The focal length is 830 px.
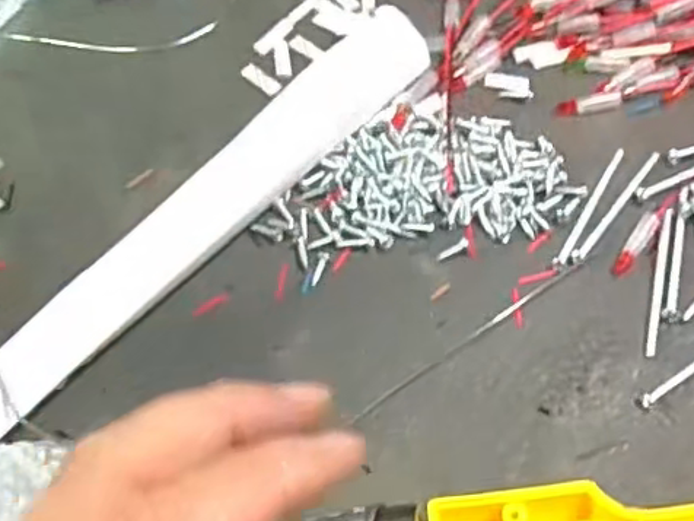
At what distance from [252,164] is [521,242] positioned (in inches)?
4.38

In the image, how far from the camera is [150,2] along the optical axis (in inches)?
16.16

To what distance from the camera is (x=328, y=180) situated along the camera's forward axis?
0.336m

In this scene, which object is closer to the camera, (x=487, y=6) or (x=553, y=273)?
(x=553, y=273)

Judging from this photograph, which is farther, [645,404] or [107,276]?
[107,276]

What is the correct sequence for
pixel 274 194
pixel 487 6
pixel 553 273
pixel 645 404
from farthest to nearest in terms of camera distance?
pixel 487 6, pixel 274 194, pixel 553 273, pixel 645 404

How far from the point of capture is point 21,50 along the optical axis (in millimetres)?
390

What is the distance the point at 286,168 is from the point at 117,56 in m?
0.108

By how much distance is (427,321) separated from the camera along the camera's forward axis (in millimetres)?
303

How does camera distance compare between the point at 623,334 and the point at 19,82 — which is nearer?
the point at 623,334

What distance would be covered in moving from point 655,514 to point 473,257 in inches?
4.65

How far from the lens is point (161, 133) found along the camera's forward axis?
36.9 centimetres

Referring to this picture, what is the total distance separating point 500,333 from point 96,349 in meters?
0.143

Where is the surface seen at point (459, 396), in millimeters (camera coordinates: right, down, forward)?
(40, 47, 287)

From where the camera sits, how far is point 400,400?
0.288 meters

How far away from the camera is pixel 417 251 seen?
317 mm

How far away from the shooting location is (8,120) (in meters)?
0.374

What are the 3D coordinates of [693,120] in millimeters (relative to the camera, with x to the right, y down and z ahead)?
(144, -58, 329)

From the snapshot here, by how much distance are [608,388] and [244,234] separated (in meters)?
0.151

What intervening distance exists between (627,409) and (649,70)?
0.152m

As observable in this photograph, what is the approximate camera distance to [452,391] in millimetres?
288

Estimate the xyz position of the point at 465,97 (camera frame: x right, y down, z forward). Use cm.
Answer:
(5.2, -7.1, 35.3)

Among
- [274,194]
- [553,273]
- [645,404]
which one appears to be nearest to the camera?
[645,404]
